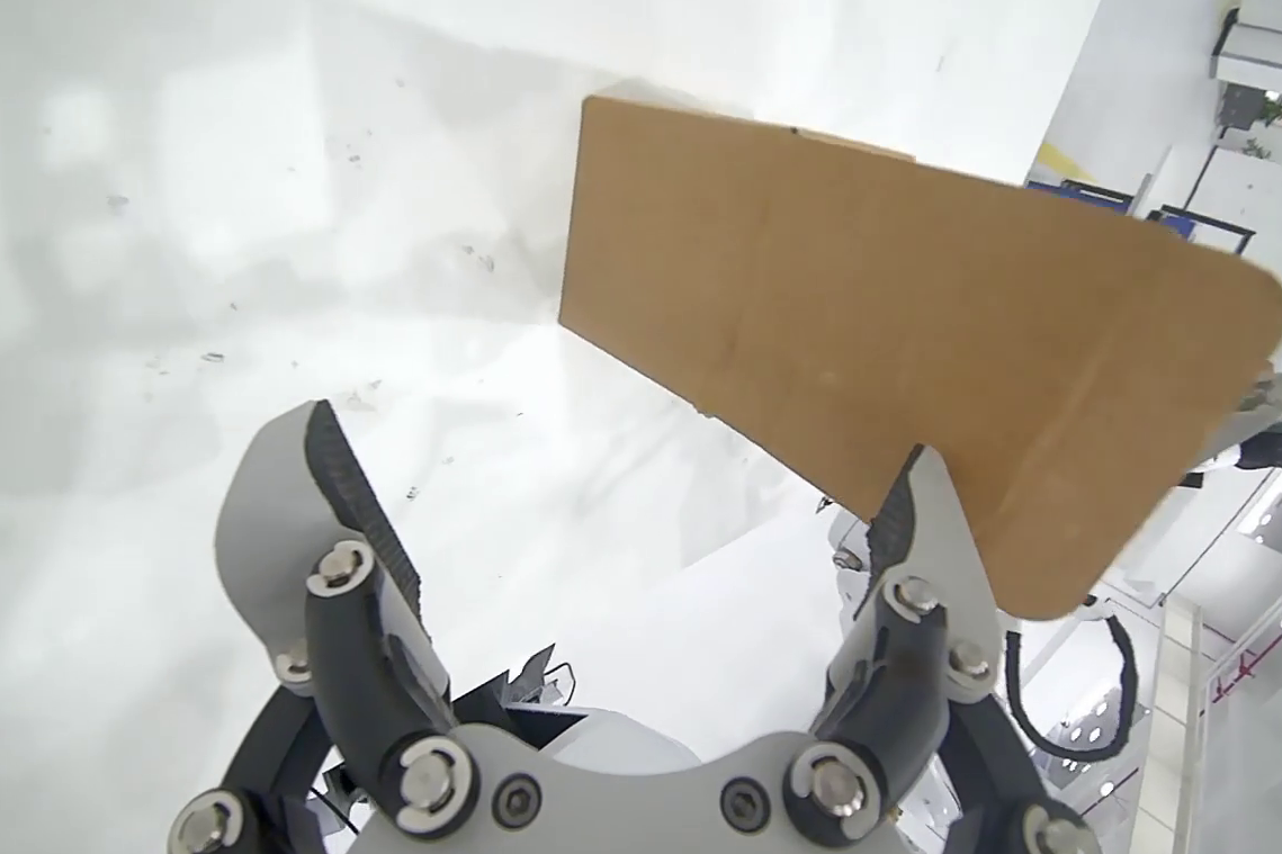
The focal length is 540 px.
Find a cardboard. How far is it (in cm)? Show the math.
Pixel: (849, 304)
Edge pixels: (603, 97), (1183, 472)
Size in pixels = √((1183 - 603)² + (472 - 97)²) = 691 px
Real size ≈ 17.5 cm
Distance = focal length · real size / size in pixels = 540 · 17.5 / 691 = 13.7 cm
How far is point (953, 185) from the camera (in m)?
0.107
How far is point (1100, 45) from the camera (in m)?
2.562
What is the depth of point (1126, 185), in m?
4.051
